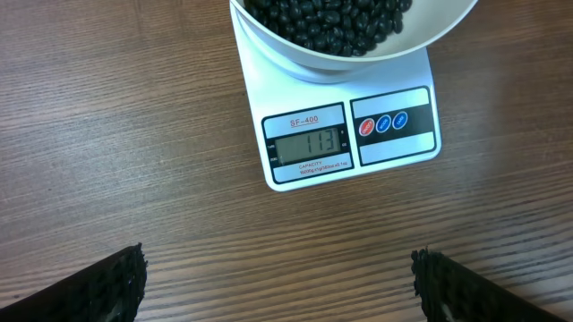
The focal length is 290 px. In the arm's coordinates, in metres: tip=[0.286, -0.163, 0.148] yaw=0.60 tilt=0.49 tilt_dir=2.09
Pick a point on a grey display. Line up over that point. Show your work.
Grey display: at (307, 142)
Spot straight below the gripper: (278, 205)
Gap right in the image ≈ 0.023 m
Gap up in the image ≈ 0.053 m
Image right, in the arm's axes = (cos(yaw), sin(yaw)) = (cos(0.60), sin(0.60)) = (0.825, 0.565)
Image up, in the arm's axes = (-sin(yaw), cos(yaw)) = (-0.565, 0.825)
Move = gap right × image right + gap up × image up = 0.023 × (0.825, 0.565) + 0.053 × (-0.565, 0.825) = (-0.011, 0.057) m
New position = tip + move = (0.286, -0.163) + (-0.011, 0.057) = (0.275, -0.106) m
Length of the move = √((-0.011)² + 0.057²) = 0.058 m
Lined up before the move (within 0.02 m)? 0.058 ≥ 0.02, so no
